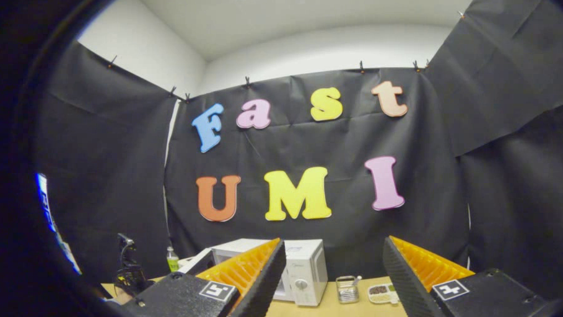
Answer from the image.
The camera is separated from the microwave oven at 300,270 by 20.6 inches.
Point 381,101 sits 40.6 inches from the camera.
In camera coordinates, point 204,192 has a depth of 45.7 inches.
From the viewpoint of this photo, point 282,156 is 43.6 inches away.
In this image, the depth of point 397,48 is roughly 61.8 inches.
